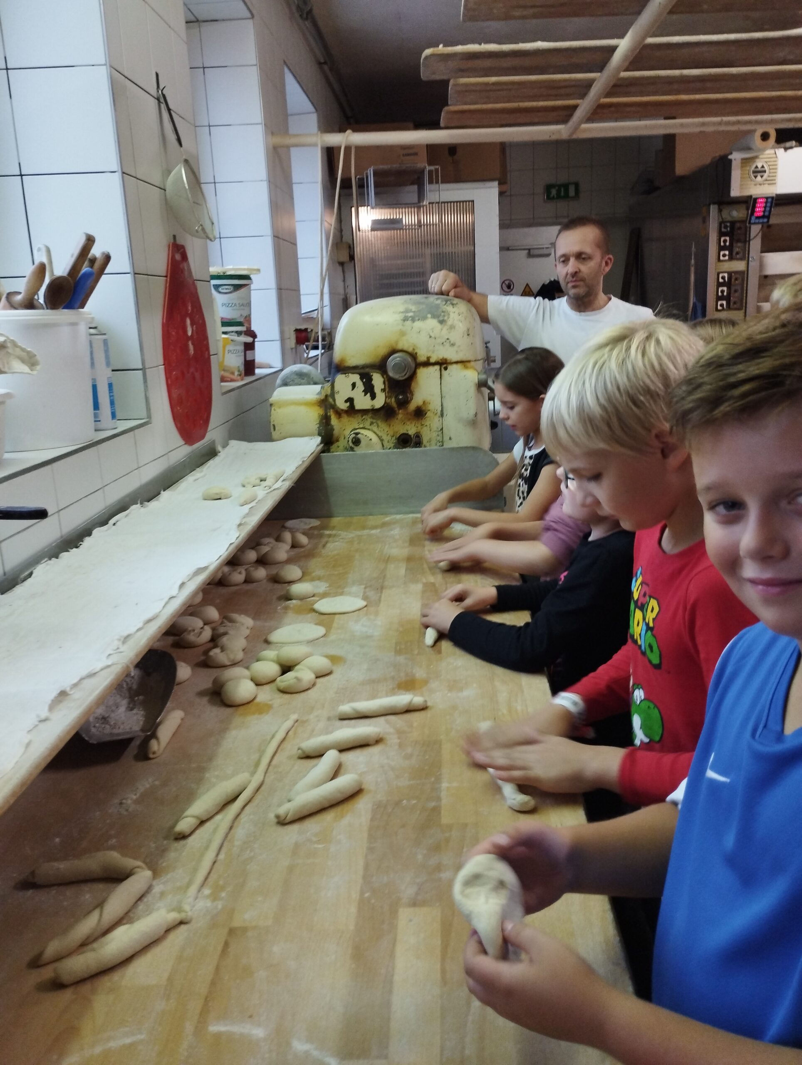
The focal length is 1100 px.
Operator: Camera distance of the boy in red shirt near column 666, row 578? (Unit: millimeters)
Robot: 1673 mm
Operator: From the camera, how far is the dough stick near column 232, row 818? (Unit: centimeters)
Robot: 163.2 cm
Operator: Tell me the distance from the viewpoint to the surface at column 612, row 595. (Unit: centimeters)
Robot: 195.2 cm
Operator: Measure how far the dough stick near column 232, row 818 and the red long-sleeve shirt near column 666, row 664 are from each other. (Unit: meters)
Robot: 0.684 m
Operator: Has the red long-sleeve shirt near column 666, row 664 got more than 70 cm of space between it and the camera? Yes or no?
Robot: Yes
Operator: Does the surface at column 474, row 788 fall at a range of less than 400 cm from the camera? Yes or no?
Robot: Yes
